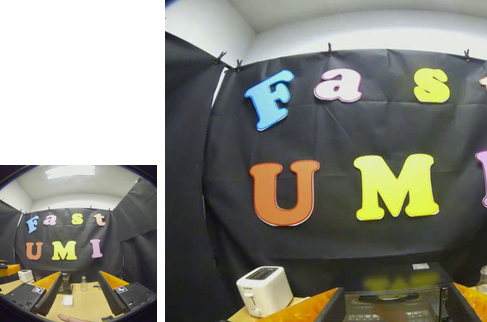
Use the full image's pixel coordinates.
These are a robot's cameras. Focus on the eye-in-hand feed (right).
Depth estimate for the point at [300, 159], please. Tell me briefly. Estimated at 0.907 metres.
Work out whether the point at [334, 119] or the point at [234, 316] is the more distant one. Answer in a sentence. It would be the point at [334, 119].
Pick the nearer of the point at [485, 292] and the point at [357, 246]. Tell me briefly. the point at [485, 292]
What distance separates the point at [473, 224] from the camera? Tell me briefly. 0.673 metres, roughly.
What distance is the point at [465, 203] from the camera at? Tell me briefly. 0.704 metres, roughly.
